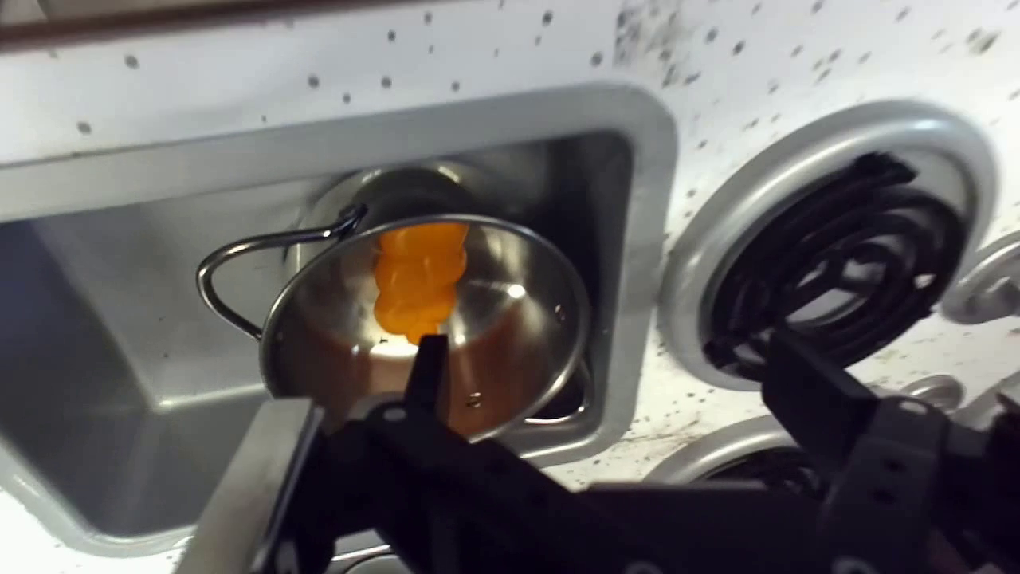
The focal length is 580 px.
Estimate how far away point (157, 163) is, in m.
0.158
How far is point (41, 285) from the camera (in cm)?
21.9
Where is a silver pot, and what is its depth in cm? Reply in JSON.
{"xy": [543, 351], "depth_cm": 25.7}
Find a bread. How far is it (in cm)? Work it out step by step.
Location: (421, 280)
Edges: (375, 279), (456, 284)
Size in pixels = √((456 - 375)² + (284 - 279)²) = 81 px
Actual size ≈ 3.3 cm
Depth = focal length · actual size / size in pixels = 580 · 3.3 / 81 = 23.6 cm
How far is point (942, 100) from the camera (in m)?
0.201
